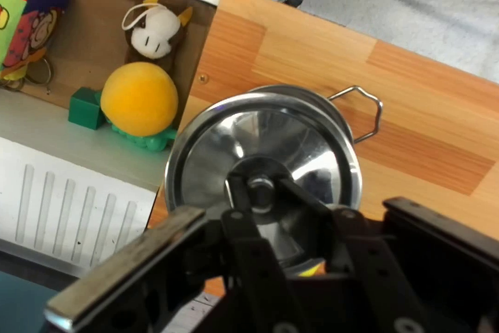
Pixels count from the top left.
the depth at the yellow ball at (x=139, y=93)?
28.3 cm
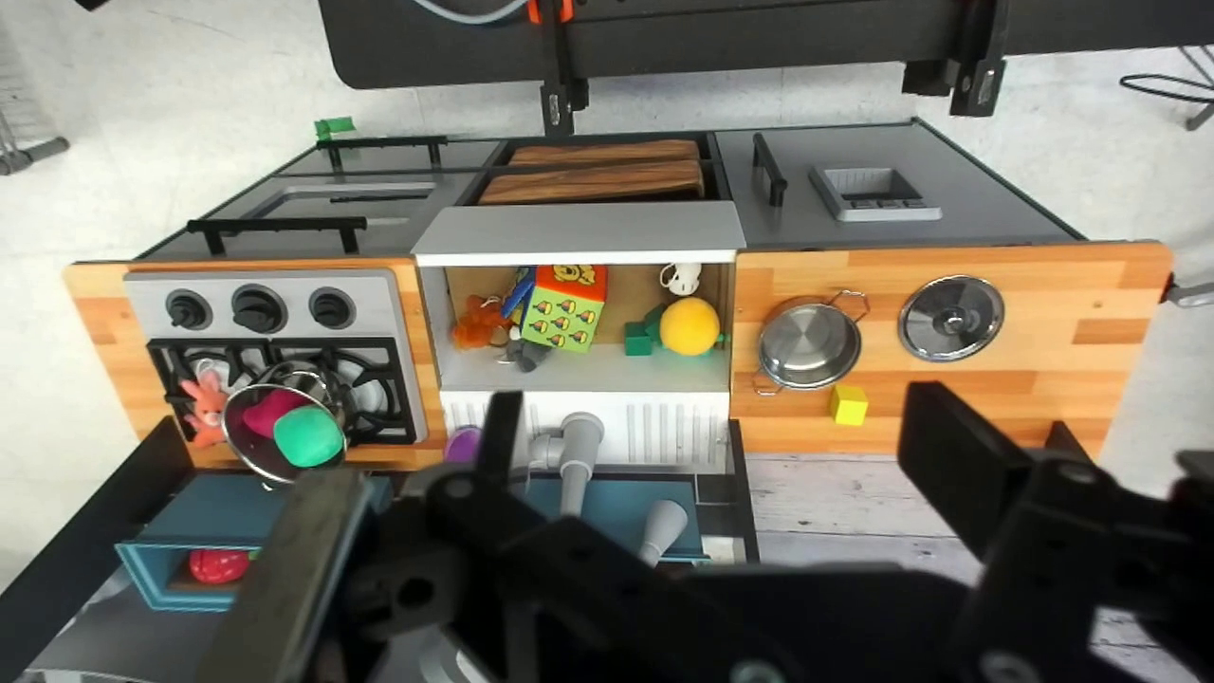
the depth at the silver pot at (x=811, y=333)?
73.3 cm
